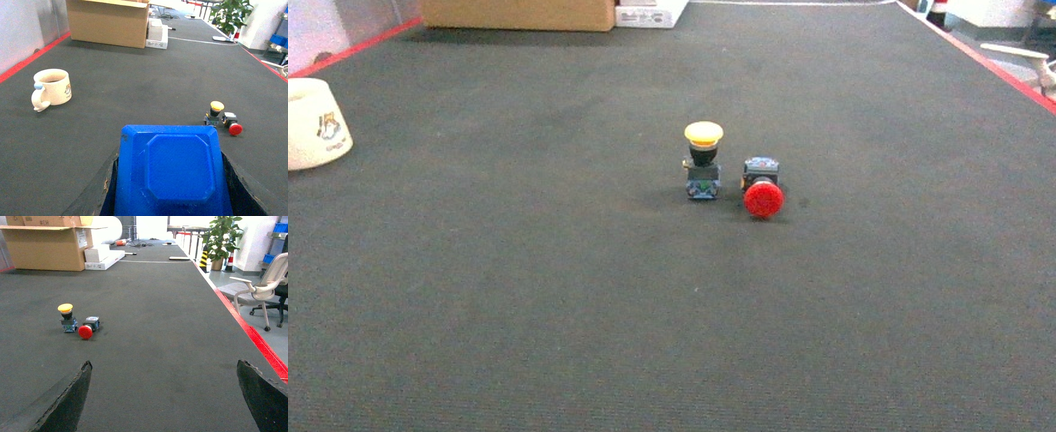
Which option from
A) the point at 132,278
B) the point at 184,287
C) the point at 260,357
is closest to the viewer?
the point at 260,357

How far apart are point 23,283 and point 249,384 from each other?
3.695 feet

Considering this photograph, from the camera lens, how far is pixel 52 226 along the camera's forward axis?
1044 mm

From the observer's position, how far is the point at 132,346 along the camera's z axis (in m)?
0.478

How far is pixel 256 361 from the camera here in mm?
434

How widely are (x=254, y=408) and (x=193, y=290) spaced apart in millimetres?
834

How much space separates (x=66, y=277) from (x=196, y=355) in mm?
891

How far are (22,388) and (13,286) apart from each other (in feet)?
2.515

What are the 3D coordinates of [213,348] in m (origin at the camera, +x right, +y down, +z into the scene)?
(0.176, 0.056, 0.476)

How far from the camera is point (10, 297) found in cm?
76.9

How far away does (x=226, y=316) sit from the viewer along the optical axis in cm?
64.4

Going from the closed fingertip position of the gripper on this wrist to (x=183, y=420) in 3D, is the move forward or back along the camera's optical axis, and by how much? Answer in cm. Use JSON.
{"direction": "forward", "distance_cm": 20.4}

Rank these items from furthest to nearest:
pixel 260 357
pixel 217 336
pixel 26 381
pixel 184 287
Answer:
pixel 184 287, pixel 217 336, pixel 260 357, pixel 26 381

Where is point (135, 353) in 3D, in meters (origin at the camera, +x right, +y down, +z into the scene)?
(-0.028, 0.065, 0.454)

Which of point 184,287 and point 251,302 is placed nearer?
point 184,287

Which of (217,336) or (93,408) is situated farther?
(217,336)

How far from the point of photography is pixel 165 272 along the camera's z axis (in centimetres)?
114.3

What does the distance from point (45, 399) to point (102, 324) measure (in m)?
0.516

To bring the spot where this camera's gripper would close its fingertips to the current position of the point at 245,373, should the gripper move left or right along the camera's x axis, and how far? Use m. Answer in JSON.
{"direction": "right", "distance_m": 0.042}

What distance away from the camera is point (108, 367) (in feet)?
1.341

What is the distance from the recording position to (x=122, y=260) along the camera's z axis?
1.463 m

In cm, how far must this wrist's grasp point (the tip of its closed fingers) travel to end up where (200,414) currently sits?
26.3

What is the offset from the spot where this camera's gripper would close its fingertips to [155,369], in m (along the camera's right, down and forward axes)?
(0.010, 0.071, 0.305)

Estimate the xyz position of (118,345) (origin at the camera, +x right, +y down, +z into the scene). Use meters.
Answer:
(-0.075, 0.048, 0.479)

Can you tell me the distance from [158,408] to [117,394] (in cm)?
8.2

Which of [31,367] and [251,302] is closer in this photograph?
[31,367]

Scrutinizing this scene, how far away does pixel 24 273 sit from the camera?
111.7 cm
